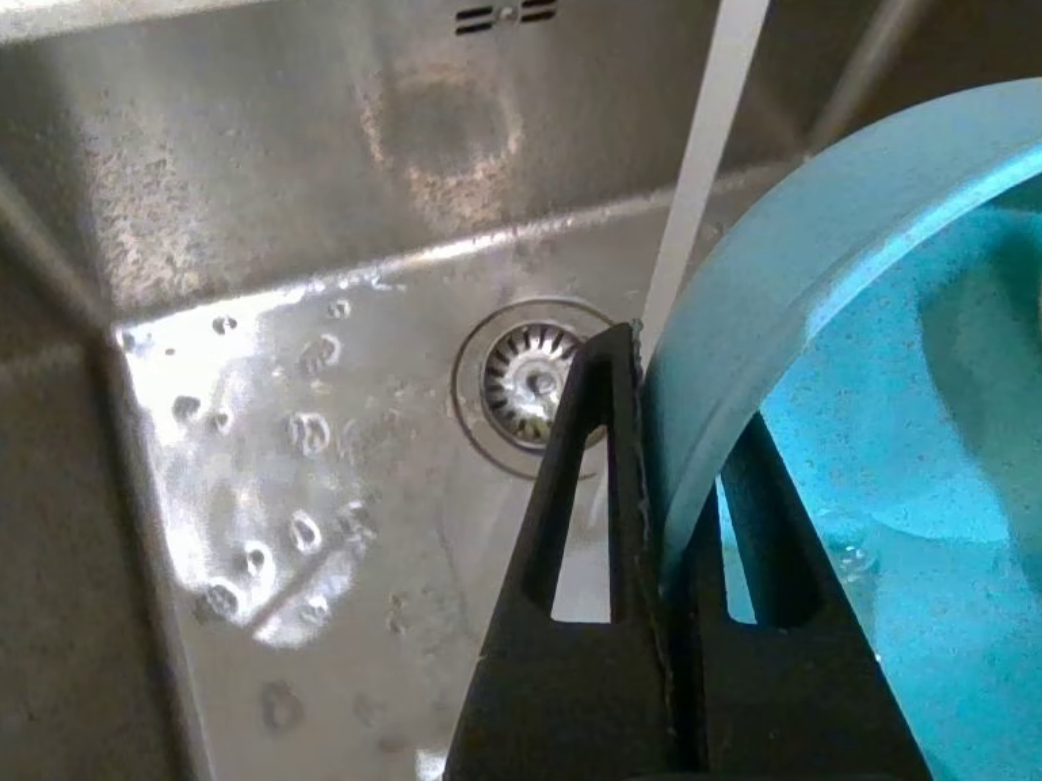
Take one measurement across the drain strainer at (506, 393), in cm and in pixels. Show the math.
Actual size ≈ 10.1 cm
Edge pixels: (480, 449), (552, 300)
Size in the image = √((552 - 480)² + (449 - 300)²) = 165 px
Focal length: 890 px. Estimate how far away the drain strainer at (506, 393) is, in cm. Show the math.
Distance from the camera = focal length · actual size / size in the image = 890 · 10.1 / 165 = 54.5 cm
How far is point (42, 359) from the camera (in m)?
0.403
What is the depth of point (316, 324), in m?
0.513
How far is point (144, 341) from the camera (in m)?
0.497
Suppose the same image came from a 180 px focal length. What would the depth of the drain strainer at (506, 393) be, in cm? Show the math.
Distance from the camera = focal length · actual size / size in the image = 180 · 10.1 / 165 = 11.0 cm
